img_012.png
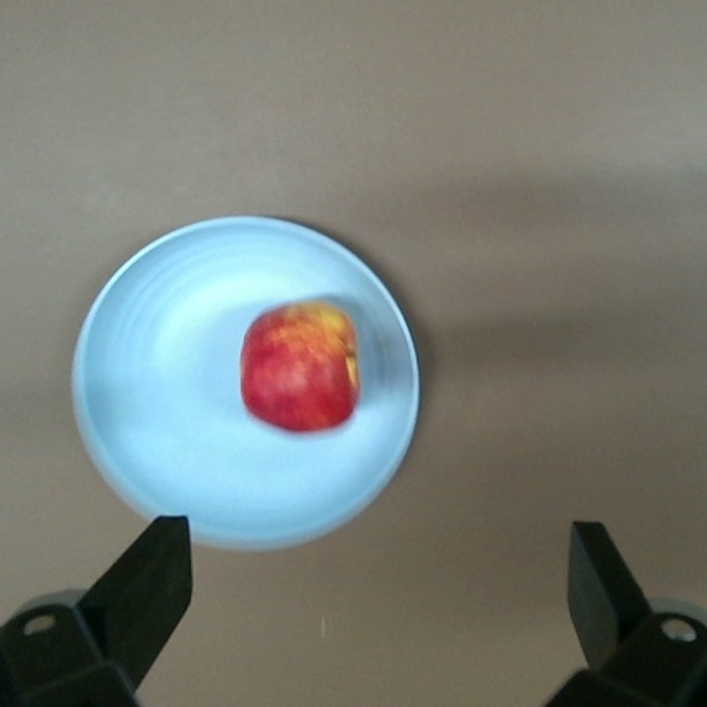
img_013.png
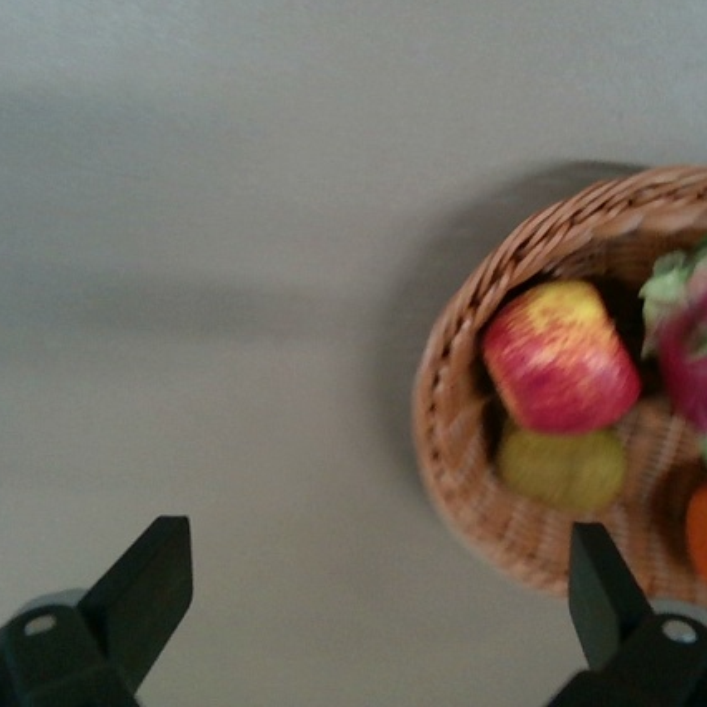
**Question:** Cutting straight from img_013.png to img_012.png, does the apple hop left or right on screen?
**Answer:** left

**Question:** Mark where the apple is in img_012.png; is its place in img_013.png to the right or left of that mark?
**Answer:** right

